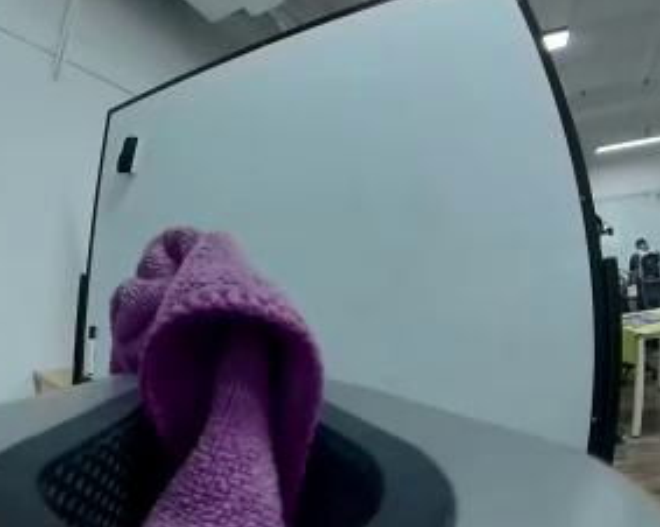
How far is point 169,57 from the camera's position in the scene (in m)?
1.728

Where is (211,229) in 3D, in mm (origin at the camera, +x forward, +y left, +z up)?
(731, 256, 70)

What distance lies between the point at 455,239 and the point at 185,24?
7.616 feet

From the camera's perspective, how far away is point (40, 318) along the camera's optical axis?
1069 mm

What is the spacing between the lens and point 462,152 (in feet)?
1.858

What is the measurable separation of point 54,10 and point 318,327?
1.769 metres

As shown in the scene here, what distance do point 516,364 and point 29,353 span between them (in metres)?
1.485

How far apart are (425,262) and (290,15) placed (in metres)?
2.124

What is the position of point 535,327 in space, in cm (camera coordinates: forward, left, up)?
(51.3, -29.9, -9.7)

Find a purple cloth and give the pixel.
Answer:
(215, 397)

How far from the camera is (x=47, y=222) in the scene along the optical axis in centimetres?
109.2

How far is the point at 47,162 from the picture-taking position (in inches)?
42.32

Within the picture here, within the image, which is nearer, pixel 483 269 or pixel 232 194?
pixel 483 269

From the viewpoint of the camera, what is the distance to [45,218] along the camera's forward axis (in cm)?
108.1

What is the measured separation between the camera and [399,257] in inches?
23.28

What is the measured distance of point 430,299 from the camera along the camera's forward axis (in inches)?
22.44

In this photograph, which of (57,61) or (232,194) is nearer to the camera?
(232,194)

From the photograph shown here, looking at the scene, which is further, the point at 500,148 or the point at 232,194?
the point at 232,194
